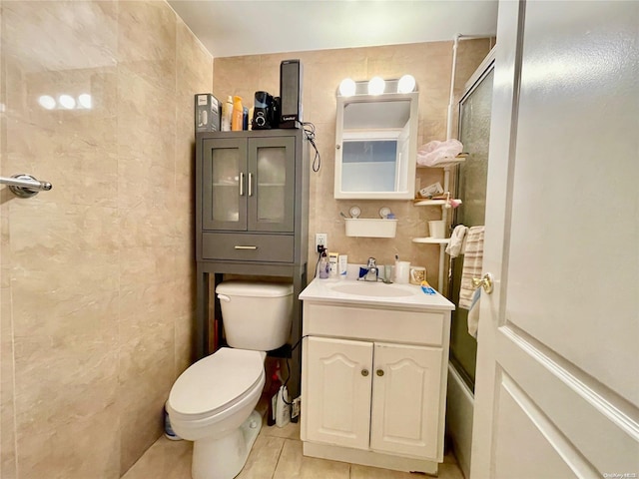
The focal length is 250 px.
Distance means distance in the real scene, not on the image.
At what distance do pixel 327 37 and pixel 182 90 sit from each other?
92 cm

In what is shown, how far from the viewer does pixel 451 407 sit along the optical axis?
4.53ft

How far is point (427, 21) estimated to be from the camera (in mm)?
1380

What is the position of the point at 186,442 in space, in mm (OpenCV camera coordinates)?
(-718, 1095, 1352)

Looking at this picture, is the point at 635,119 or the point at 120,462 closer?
the point at 635,119

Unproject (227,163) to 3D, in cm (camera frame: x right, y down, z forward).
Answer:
(-56, -46, 152)

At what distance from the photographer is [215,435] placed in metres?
1.02

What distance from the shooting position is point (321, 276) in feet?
5.27

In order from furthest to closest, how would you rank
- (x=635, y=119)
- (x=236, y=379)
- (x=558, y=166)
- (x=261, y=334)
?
(x=261, y=334), (x=236, y=379), (x=558, y=166), (x=635, y=119)

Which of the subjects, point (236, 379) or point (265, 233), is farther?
point (265, 233)

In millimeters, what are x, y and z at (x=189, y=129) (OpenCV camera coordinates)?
(-781, -662, 1504)

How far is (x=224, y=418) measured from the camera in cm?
102

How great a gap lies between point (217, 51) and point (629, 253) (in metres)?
2.15

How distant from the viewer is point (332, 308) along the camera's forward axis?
121cm

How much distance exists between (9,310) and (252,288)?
35.2 inches

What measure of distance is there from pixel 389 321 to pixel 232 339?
3.07 feet

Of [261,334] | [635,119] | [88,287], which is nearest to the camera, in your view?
[635,119]

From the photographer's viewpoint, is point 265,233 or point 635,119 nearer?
point 635,119

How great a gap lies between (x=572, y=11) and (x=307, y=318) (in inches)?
48.8

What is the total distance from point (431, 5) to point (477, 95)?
51 centimetres

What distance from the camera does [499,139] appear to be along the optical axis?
715 millimetres

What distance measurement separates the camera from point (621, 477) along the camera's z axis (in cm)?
34

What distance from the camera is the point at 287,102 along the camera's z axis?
141 cm
